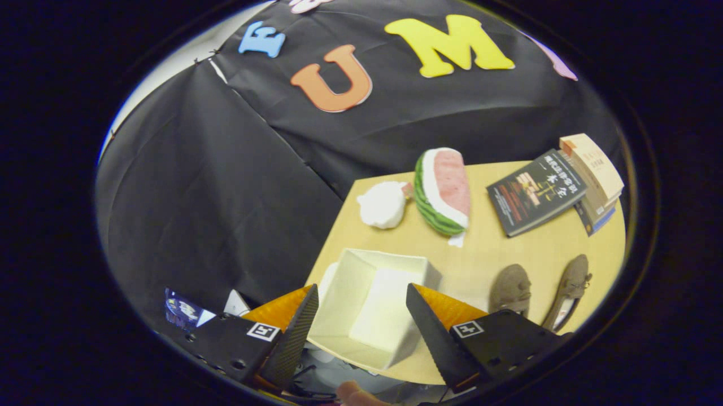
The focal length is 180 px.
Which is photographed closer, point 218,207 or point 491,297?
point 491,297

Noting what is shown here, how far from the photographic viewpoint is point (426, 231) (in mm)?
509

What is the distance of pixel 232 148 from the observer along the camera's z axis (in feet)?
2.238

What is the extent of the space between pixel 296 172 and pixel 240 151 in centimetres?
35.2

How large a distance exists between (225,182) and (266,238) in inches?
16.30

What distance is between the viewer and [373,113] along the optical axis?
617 millimetres

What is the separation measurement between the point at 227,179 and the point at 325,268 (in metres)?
0.689

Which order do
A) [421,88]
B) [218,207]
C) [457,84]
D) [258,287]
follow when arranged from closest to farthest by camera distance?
1. [457,84]
2. [421,88]
3. [218,207]
4. [258,287]

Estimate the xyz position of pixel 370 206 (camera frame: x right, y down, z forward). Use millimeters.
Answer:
(10, 2, 541)

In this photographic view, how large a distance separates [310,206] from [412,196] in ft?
2.087

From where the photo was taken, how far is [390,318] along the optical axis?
35.8 centimetres

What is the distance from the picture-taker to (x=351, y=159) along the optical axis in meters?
0.862

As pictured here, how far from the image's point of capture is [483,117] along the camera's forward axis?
461 mm

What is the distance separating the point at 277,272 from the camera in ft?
2.983

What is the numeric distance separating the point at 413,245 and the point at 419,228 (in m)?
0.065

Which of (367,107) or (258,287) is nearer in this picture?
(367,107)

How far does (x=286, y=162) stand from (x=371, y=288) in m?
0.829

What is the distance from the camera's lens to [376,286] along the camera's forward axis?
448 mm

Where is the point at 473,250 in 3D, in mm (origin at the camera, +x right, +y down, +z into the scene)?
(269, 130, 391)

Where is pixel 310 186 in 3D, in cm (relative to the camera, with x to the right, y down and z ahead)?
(-32.3, -13.0, 101.8)

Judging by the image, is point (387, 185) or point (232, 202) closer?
point (387, 185)

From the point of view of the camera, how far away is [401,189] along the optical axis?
54.6 cm

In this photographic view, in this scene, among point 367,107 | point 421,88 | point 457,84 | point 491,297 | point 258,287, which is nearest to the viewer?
point 491,297
